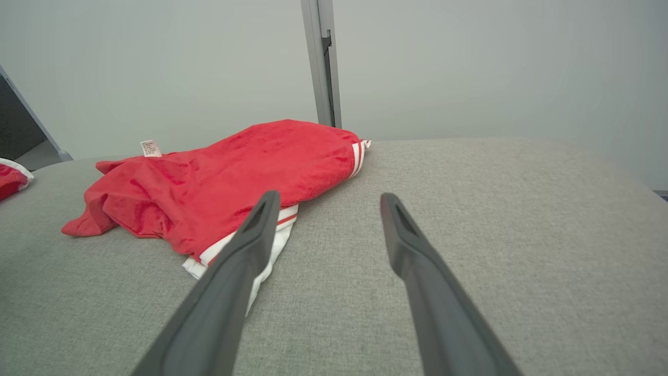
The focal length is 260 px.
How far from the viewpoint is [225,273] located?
0.069m

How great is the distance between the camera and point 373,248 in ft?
0.750

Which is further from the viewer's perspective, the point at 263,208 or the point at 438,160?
the point at 438,160

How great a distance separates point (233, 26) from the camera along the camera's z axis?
59.0 centimetres

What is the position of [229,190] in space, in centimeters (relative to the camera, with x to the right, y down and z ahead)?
(-12.4, 0.7, 30.9)

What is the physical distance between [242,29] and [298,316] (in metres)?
0.641

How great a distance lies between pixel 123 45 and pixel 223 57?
277mm

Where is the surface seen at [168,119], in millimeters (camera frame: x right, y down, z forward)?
(-492, -195, 760)

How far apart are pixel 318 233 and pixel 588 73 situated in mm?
710

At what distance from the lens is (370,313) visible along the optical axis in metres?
0.185

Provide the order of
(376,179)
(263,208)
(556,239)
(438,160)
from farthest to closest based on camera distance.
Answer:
(438,160), (376,179), (556,239), (263,208)

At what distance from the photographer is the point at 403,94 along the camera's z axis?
63.0 cm

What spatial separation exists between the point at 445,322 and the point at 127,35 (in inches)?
35.12

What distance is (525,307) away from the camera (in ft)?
0.582

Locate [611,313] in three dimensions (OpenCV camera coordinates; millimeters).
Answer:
(198, 92, 167)

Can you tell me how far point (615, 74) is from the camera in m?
0.523

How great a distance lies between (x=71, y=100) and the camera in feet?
2.493

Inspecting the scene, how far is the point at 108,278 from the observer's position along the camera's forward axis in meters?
0.231

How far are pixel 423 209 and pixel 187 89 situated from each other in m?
0.716

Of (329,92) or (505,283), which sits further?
(329,92)

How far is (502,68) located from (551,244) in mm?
503

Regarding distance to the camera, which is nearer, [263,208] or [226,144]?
[263,208]

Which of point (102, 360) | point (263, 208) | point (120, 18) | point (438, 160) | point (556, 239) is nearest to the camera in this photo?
point (263, 208)
